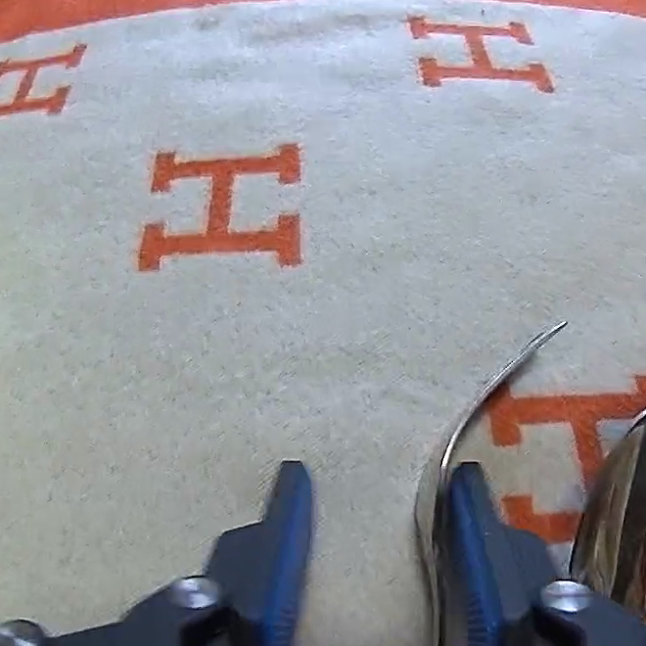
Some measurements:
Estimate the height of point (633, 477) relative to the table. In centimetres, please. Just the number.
2.3
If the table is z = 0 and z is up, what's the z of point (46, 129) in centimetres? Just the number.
0.0
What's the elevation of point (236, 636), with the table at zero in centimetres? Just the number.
4.5
